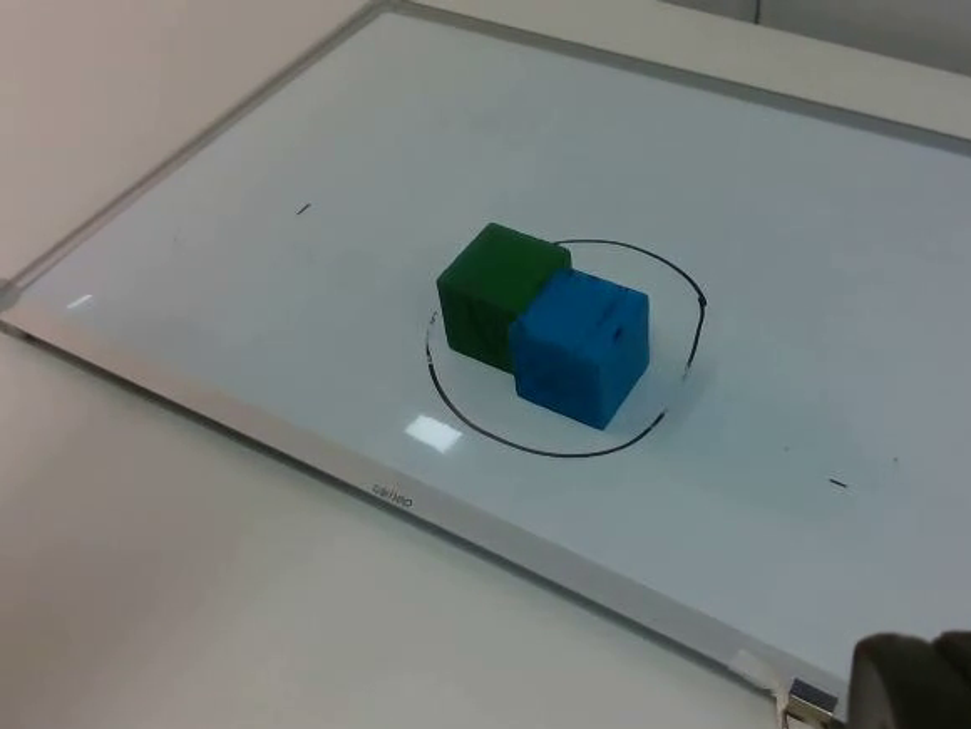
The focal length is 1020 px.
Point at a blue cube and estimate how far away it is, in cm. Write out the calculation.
Position in the image: (578, 342)
Edges: (553, 409), (605, 280)
Size in the image = sqrt((605 - 553)^2 + (409 - 280)^2) = 139 px
Actual size ≈ 6.7 cm
Distance from the camera = focal length * actual size / size in the image = 1020 * 6.7 / 139 = 49.2 cm
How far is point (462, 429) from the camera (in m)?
0.503
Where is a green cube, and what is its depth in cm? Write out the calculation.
Position in the image: (493, 280)
Edges: (460, 351), (524, 235)
Size in the image = sqrt((524 - 460)^2 + (351 - 235)^2) = 132 px
Actual size ≈ 6.7 cm
Distance from the camera = focal length * actual size / size in the image = 1020 * 6.7 / 132 = 51.8 cm
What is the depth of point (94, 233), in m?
0.630
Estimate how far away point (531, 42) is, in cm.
74.0
